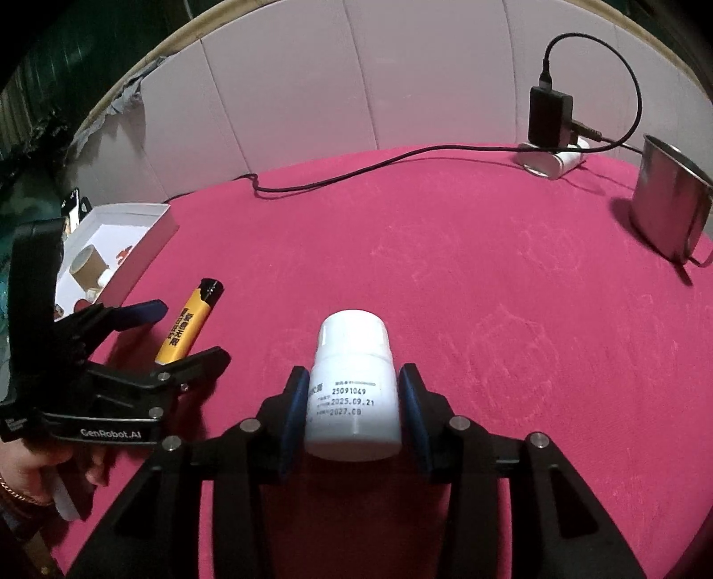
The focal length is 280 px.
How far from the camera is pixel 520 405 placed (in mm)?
103

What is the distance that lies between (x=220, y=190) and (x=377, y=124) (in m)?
0.254

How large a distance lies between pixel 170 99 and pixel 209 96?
0.257 feet

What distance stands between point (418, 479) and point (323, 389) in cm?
5.8

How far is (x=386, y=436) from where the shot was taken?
3.24 inches

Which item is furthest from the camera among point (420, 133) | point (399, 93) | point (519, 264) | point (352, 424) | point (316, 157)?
point (316, 157)

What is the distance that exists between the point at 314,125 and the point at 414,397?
1.164 feet

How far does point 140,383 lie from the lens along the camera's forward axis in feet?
0.328

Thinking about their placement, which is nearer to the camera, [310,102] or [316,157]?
[310,102]

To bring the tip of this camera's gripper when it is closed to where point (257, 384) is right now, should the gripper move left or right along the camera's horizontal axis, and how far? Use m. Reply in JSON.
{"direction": "left", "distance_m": 0.056}

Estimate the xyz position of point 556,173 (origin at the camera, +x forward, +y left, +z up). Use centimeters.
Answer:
(20.4, -20.9, 13.2)

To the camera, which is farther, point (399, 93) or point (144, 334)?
point (399, 93)

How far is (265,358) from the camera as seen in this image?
0.503 feet

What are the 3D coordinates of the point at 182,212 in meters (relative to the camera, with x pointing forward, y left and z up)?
(0.355, 0.271, 0.140)

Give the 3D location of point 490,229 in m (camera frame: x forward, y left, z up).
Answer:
(0.182, -0.102, 0.054)

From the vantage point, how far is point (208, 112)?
289 millimetres

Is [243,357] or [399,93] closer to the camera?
[243,357]

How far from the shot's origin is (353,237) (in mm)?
208

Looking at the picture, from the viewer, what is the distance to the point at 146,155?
13.19 inches

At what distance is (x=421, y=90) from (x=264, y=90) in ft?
0.668

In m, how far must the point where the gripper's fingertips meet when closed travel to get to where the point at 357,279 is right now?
0.070

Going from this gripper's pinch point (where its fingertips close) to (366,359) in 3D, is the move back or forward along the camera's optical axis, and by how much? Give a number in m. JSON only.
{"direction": "back", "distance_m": 0.028}

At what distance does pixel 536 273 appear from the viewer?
147 millimetres

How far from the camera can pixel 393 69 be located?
24.1 cm

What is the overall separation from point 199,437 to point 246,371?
5.1 centimetres

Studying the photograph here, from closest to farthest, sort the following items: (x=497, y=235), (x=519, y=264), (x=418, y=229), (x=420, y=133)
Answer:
(x=519, y=264) → (x=497, y=235) → (x=418, y=229) → (x=420, y=133)

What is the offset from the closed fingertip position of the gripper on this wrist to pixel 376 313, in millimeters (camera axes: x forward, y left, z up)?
(27, -12, 29)
